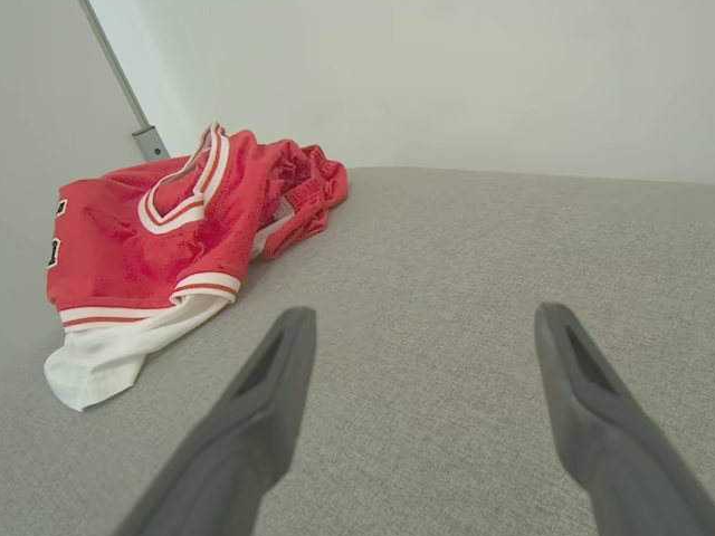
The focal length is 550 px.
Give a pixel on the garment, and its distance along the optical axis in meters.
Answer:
(164, 242), 0.448 meters

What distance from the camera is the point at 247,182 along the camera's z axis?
1.506 feet

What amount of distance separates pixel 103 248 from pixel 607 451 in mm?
453

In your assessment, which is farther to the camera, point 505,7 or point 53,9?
point 53,9

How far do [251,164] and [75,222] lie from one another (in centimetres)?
14.5

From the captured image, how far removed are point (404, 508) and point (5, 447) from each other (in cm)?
30.2

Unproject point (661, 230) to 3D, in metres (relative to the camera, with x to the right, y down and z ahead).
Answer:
(0.190, -0.024, 0.318)

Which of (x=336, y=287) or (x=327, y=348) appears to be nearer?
(x=327, y=348)

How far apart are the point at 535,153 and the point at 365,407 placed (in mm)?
486

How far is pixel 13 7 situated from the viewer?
97.2cm

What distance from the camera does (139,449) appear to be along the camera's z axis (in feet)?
1.044

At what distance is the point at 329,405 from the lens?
0.280 meters

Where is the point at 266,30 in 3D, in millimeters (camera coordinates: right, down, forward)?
(-133, -361, 891)

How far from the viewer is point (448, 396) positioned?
253 mm

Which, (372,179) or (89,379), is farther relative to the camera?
(372,179)

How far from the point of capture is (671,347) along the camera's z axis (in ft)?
0.748

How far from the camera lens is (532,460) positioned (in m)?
0.207

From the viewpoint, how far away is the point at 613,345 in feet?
0.792
